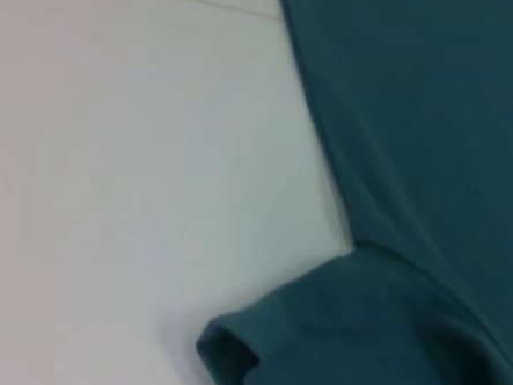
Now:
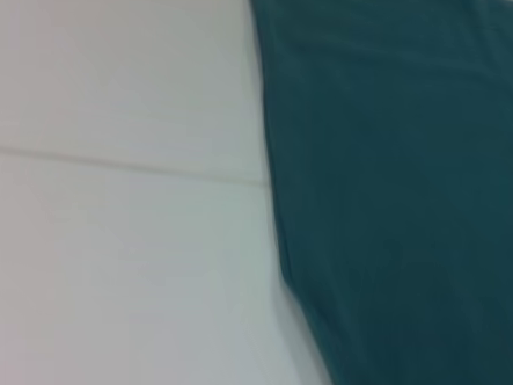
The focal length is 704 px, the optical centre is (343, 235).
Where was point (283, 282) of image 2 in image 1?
[309, 108]
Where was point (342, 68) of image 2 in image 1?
out of view
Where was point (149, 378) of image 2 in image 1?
[201, 176]
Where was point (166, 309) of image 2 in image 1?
[207, 120]
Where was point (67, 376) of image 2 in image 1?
[127, 167]
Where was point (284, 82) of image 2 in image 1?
out of view
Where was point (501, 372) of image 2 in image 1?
[506, 197]
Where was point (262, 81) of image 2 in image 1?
out of view
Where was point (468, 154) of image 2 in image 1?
[465, 13]
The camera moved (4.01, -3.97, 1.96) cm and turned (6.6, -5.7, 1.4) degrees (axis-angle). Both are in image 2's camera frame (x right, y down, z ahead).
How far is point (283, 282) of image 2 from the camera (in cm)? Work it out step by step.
In image 1: (309, 108)
Lens distortion: small
Without the rotation = (309, 108) rotated by (-6.6, 5.7, -1.4) degrees = (377, 190)
Shift in x = 377 - 283 = 94 px
Pixels from centre = 377 - 343 = 34 px
Depth = (focal length * move right - pixels from centre * move ahead) / shift = (704 * 4.01 - 34 * 1.96) / 94 = (2823.04 - 66.64) / 94 = 2756.4 / 94 = 29.3 cm
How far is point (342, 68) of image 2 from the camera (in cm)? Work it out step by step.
In image 1: out of view, so can't triangulate
Estimated depth ≈ 43.5 cm
